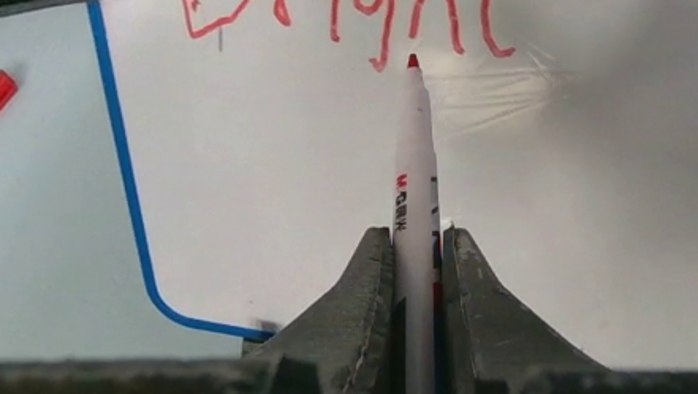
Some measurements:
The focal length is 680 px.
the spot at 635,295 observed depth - 24.4 cm
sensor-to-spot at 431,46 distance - 22.3 cm
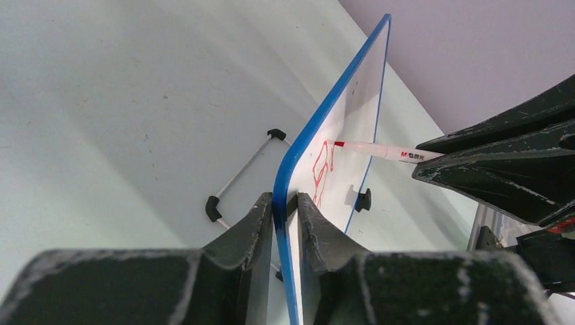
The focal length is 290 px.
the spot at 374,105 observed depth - 36.3 cm
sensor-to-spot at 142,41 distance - 35.0 cm
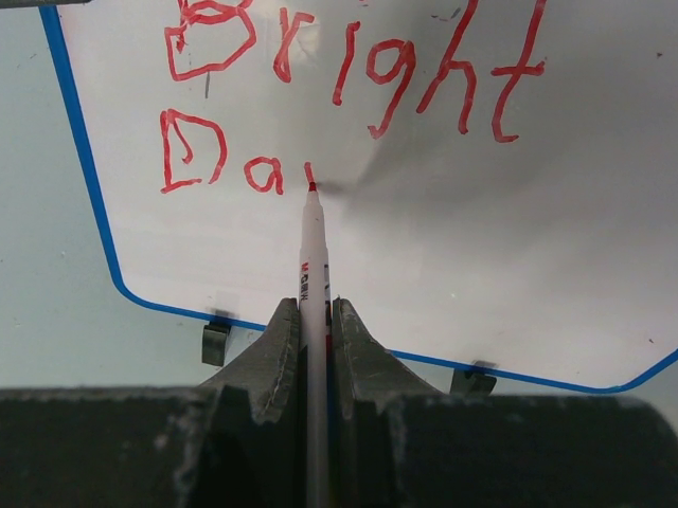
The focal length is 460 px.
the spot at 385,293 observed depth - 22.3 cm
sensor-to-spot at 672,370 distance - 29.2 cm
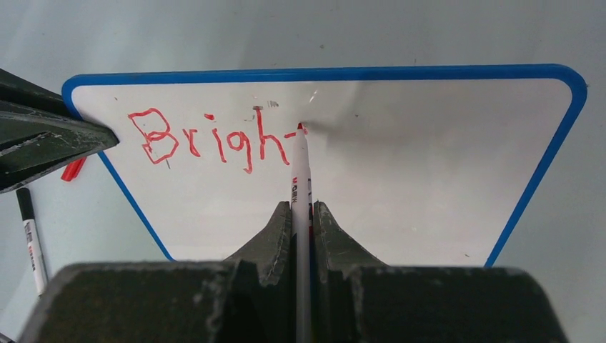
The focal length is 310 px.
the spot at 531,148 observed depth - 16.2 cm
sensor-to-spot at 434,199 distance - 20.0 cm
